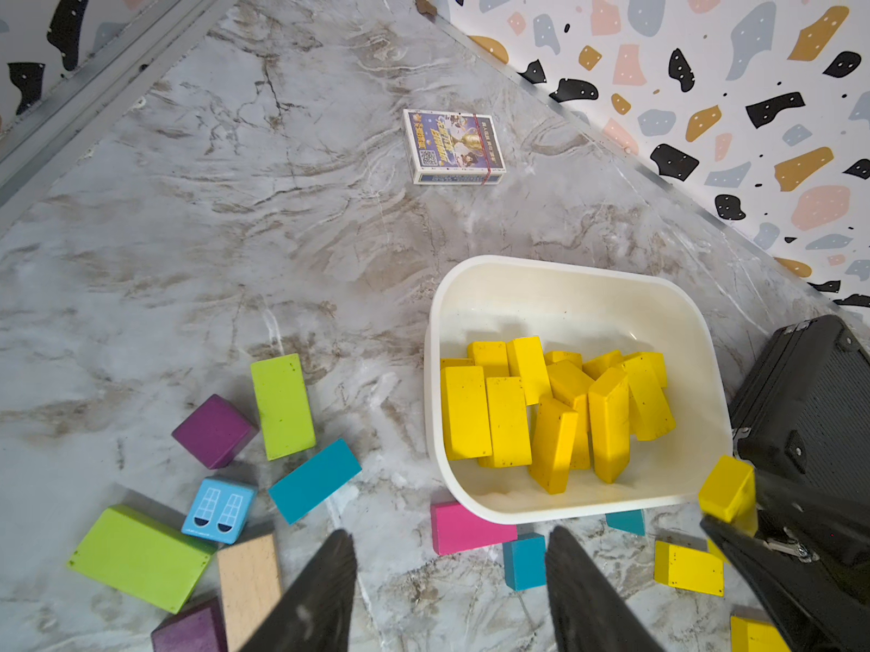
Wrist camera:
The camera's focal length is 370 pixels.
- What forward distance along the gripper's pointing direction separates the fingertips from the yellow bar at pixel (x=558, y=419)?
A. 5.0 centimeters B. 8.4 centimeters C. 14.1 centimeters
- C.
- Should the hand be moved left or right to match up with the yellow bar at pixel (x=558, y=419)?
A. right B. left
- A.
- Which way is the white tub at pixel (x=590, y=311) from the gripper, left or right?
A. left B. right
- B.
- Quick one: lateral offset from the jaws to the pink block at pixel (x=464, y=531), in cm?
- Right by 0.8 centimeters.
